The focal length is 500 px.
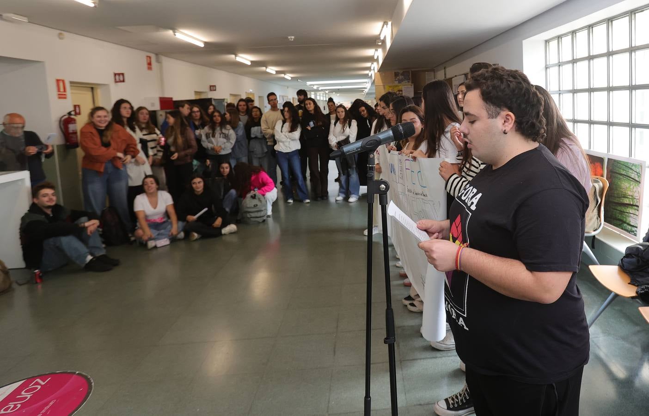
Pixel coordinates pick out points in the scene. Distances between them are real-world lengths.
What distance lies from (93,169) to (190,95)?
6.76 m

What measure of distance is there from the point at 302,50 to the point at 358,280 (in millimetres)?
8399

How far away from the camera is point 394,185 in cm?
400

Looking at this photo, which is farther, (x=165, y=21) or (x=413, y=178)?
(x=165, y=21)

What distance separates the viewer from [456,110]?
10.1ft

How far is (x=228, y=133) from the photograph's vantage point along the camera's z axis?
8188 mm

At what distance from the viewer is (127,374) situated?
309cm

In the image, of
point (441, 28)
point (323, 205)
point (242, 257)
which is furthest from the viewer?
point (323, 205)

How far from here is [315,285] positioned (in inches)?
175

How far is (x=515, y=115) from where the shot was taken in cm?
129

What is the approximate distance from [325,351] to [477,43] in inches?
283

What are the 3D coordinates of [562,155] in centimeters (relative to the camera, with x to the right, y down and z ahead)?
(104, -23, 221)

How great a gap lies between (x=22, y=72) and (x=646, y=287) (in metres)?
7.81

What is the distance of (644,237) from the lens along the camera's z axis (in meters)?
3.35

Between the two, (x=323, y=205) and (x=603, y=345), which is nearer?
(x=603, y=345)

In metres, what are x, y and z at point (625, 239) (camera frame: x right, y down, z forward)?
(2.49, 0.26, 4.19)

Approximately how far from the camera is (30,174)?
20.0 feet

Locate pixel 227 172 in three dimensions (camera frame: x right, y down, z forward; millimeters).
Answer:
(-1441, -526, 7512)

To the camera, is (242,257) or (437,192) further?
(242,257)

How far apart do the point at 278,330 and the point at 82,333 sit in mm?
1507

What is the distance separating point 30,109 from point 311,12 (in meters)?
4.29

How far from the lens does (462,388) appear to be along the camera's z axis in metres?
2.58

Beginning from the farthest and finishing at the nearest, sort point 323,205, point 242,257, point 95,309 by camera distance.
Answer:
point 323,205 → point 242,257 → point 95,309
